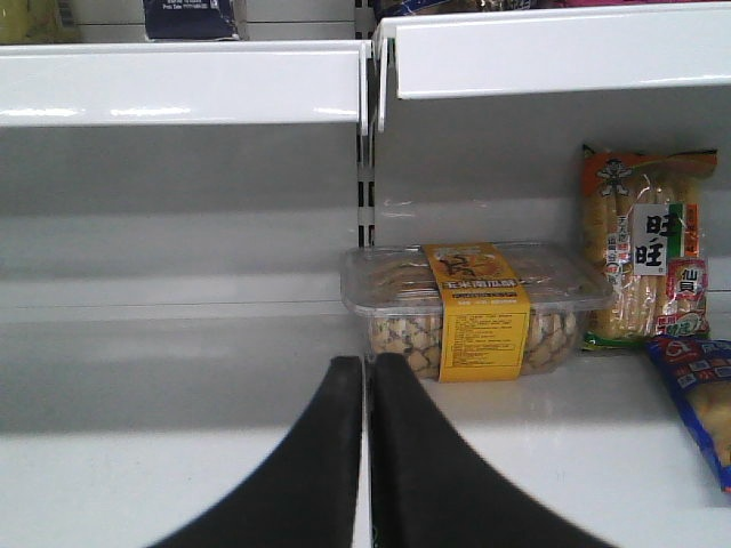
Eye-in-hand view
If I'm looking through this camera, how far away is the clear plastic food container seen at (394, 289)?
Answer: About 513 mm
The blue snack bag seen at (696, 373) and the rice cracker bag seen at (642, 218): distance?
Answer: About 158 mm
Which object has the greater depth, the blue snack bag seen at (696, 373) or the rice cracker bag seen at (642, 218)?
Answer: The rice cracker bag
